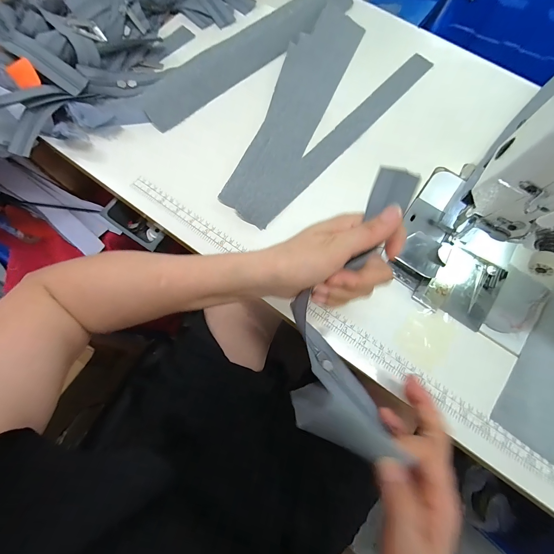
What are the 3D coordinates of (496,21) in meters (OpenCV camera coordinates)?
(0.625, -0.726, 0.784)

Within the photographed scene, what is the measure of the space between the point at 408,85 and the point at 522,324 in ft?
1.227

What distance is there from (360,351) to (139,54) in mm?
542

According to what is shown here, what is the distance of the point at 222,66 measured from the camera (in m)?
0.413

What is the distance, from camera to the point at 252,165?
372 mm

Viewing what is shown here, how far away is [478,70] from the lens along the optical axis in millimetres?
421

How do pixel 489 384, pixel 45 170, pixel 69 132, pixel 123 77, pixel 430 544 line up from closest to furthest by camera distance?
pixel 430 544 < pixel 489 384 < pixel 69 132 < pixel 123 77 < pixel 45 170

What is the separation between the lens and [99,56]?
396mm

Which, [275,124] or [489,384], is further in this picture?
[275,124]

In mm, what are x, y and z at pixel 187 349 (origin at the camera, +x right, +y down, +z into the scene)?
(-153, 124, 471)

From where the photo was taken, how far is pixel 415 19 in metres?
0.588

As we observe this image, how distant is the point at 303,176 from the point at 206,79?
0.210m

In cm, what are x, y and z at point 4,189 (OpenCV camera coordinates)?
(-48.0, -15.3, 48.6)

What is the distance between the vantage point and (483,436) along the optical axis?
11.66 inches

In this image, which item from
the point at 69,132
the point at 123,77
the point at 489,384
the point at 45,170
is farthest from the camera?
the point at 45,170

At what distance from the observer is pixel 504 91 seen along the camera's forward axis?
15.62 inches

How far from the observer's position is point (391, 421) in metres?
0.289

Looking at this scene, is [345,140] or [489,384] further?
[345,140]

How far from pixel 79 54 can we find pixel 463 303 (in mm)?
604

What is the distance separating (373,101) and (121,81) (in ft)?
1.222

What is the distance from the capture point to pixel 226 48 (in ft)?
1.363

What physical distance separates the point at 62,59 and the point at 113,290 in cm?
38.9

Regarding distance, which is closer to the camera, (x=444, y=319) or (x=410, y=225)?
(x=444, y=319)
